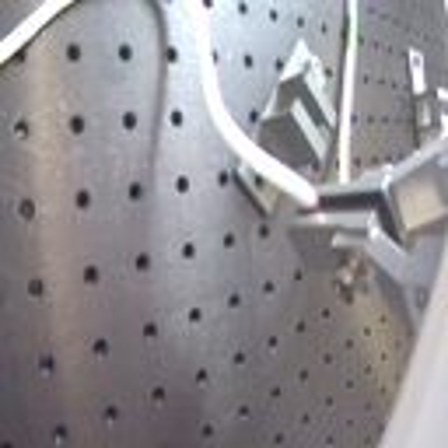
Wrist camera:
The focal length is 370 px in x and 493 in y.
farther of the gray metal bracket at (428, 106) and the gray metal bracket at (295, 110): the gray metal bracket at (428, 106)
